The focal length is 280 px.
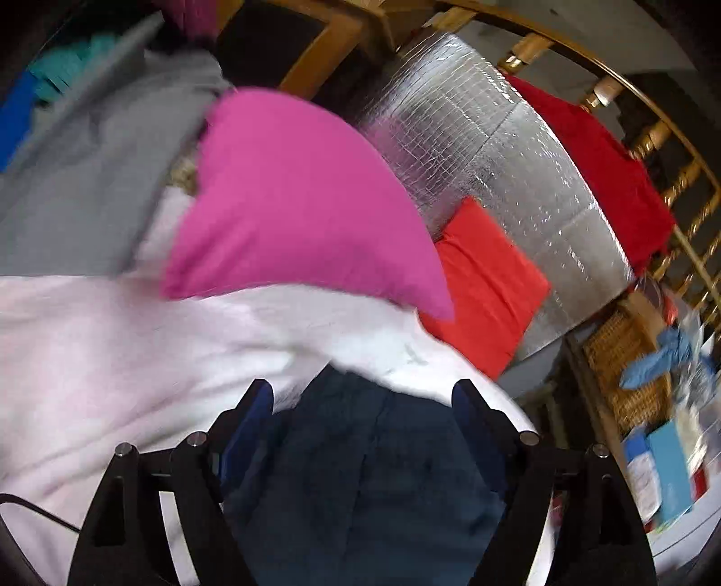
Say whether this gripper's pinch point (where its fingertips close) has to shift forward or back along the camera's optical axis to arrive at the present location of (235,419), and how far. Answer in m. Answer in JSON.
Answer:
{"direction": "back", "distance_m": 0.051}

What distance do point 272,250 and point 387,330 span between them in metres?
0.240

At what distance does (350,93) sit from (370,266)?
61.3 centimetres

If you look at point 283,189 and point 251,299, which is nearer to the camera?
point 283,189

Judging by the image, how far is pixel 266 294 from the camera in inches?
13.48

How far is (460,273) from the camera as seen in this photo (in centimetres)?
65.9

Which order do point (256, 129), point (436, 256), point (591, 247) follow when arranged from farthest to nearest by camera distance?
point (591, 247) → point (436, 256) → point (256, 129)

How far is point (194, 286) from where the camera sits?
205 mm

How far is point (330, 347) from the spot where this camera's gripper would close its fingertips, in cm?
25.2

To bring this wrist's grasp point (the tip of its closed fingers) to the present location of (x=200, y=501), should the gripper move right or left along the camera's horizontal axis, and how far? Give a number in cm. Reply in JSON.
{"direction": "left", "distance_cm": 3.8}

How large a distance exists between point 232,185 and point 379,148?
0.596 metres

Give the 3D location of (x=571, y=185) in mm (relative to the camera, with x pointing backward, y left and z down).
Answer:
(-571, -616, -361)

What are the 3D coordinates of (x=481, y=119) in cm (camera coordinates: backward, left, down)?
(-55.0, -31.9, -50.1)

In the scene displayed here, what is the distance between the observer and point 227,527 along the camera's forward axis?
0.042 meters

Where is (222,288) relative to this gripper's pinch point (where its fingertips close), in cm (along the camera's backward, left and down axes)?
(-9.0, 12.0, -5.3)

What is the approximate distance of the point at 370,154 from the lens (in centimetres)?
31.4

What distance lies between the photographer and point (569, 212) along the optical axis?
2.033ft

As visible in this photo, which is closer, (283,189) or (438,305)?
(283,189)

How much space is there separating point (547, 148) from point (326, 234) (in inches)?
28.54

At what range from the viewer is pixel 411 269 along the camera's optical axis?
32.7 cm

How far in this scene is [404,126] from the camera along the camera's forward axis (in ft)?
2.024

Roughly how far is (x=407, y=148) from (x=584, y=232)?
0.612 m

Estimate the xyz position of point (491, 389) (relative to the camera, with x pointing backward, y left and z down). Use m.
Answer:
(-0.615, -0.327, 0.199)

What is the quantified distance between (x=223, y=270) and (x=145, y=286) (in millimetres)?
136

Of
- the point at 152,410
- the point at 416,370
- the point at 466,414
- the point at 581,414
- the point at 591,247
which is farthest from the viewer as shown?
the point at 581,414

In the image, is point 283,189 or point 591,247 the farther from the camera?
point 591,247

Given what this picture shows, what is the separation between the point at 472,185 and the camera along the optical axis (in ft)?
2.201
